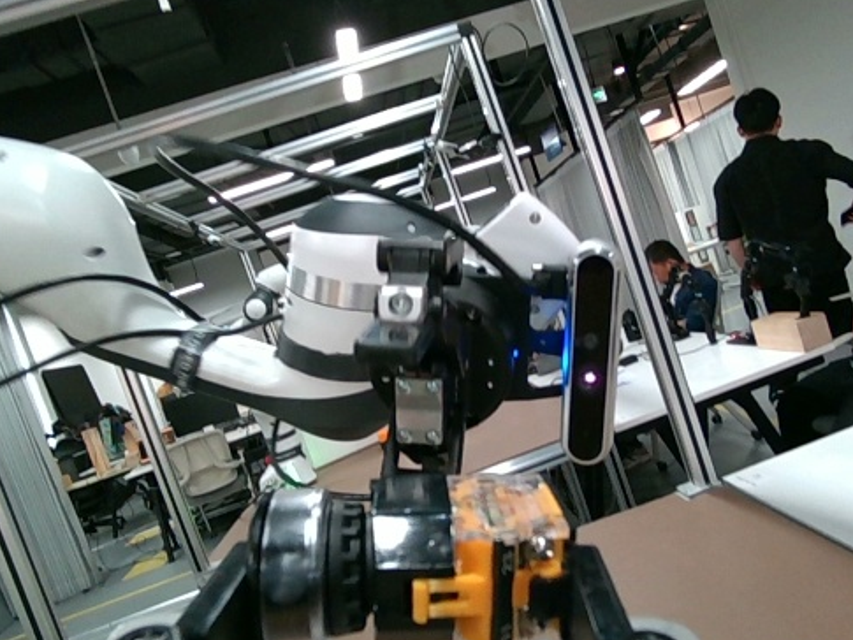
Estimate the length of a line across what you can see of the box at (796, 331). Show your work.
Real size ≈ 23.5 cm
Endpoints: (753, 331), (829, 331)
Size in pixels = 829 - 753 = 76 px
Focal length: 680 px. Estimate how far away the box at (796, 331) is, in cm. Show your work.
Depth = focal length × real size / size in pixels = 680 × 23.5 / 76 = 210.3 cm
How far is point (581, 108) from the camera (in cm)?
119.1
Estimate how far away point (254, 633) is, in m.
0.145
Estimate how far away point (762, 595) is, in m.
0.855
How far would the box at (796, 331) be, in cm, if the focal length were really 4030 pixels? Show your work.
Depth = focal length × real size / size in pixels = 4030 × 23.5 / 76 = 1246.1 cm
